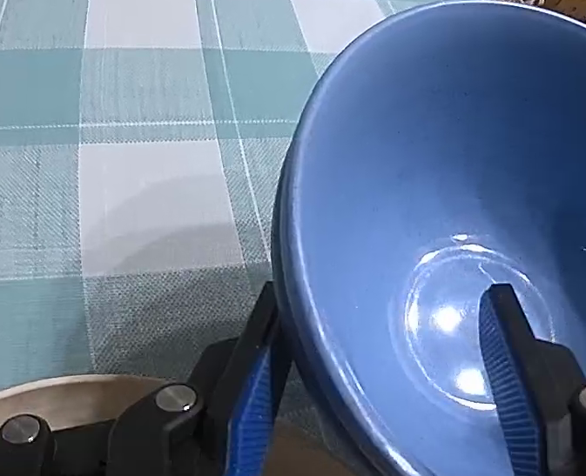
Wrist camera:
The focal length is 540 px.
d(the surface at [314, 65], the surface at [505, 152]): 23.2 cm
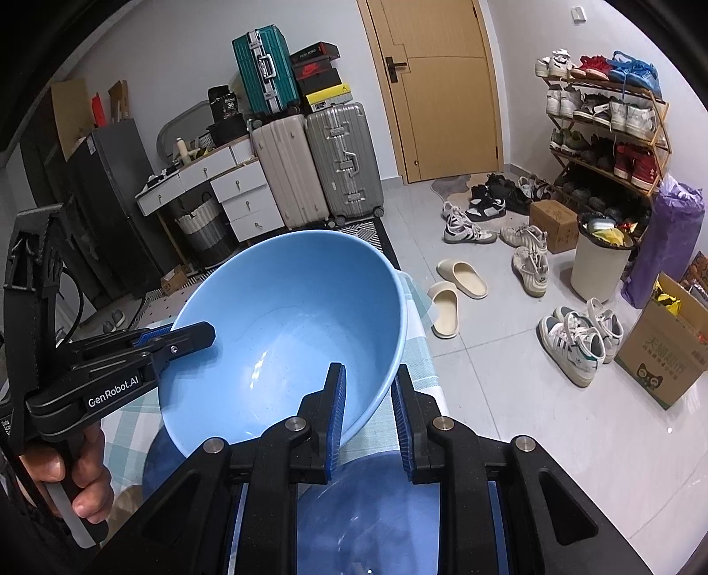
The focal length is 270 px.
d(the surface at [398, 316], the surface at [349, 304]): 6.2 cm
